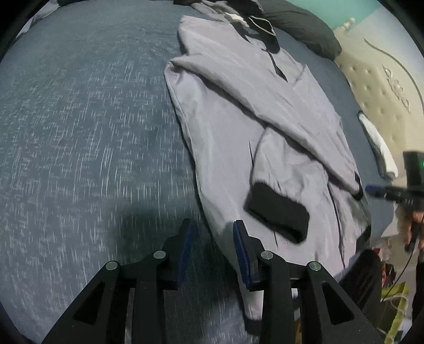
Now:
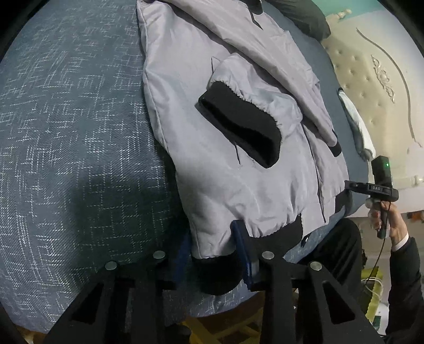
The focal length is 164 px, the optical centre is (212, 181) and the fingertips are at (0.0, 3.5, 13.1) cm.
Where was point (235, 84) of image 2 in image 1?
[274, 179]
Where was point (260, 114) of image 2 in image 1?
[294, 207]
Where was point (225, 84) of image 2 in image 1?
[266, 185]
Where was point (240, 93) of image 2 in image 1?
[278, 187]
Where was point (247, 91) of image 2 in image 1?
[282, 179]
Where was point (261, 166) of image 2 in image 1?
[293, 243]
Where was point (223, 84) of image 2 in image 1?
[264, 185]
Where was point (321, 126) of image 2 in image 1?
[345, 182]
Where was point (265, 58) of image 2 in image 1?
[295, 130]
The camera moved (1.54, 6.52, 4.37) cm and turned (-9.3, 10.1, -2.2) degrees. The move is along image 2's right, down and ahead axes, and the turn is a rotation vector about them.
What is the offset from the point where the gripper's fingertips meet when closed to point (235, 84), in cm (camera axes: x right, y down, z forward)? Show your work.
In image 1: (274, 179)
Lens distortion: too large to triangulate
Depth by eye ≈ 14.5 cm
Right of the camera ≈ 2.4 cm
Down from the camera ≈ -9.9 cm
Offset = (right, down, depth) - fingertips = (2.4, -9.9, 14.5) - (0.0, 3.5, 13.1) = (2.4, -13.4, 1.4) cm
Between the fingers? no
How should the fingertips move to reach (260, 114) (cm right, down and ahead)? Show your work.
In image 1: (294, 207)
Lens distortion: too large to triangulate
Depth by eye ≈ 14.1 cm
Right of the camera ≈ 4.5 cm
Down from the camera ≈ -6.3 cm
Offset = (right, down, depth) - fingertips = (4.5, -6.3, 14.1) - (0.0, 3.5, 13.1) = (4.5, -9.8, 1.0) cm
Between the fingers? no
